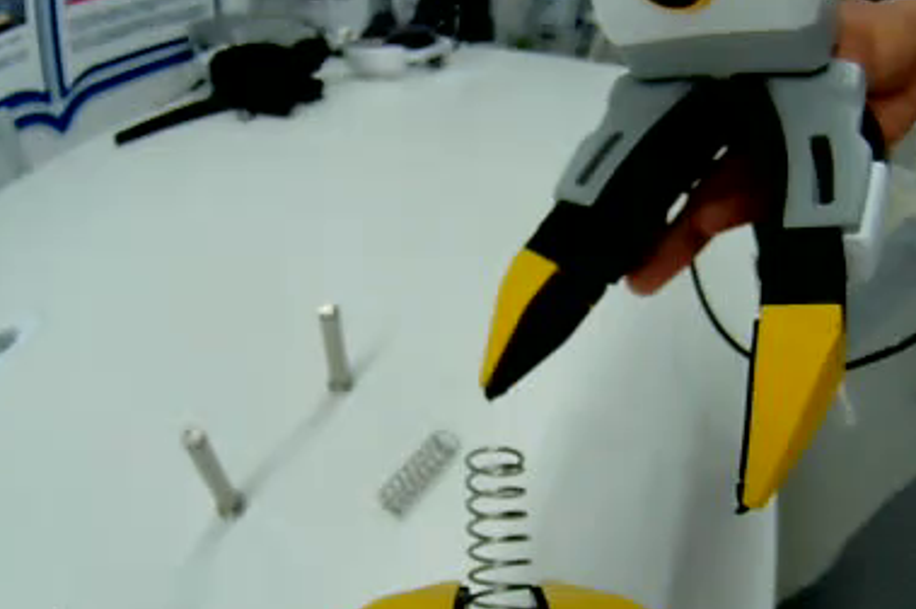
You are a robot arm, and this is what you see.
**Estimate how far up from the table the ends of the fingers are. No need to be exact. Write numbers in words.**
One hundred two millimetres

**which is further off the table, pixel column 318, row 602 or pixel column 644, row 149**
Pixel column 644, row 149

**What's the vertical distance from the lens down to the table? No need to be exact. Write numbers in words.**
Two hundred twenty-one millimetres

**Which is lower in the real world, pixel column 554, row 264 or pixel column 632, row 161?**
Pixel column 554, row 264

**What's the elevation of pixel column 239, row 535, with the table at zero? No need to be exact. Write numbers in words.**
Zero millimetres

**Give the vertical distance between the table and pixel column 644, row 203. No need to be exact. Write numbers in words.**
One hundred fifty-eight millimetres

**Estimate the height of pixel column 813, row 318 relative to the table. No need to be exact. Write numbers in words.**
One hundred sixty-six millimetres

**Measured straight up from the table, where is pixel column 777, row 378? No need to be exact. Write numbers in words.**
One hundred fifty-four millimetres

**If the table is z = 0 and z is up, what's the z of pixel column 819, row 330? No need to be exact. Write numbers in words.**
One hundred sixty-five millimetres

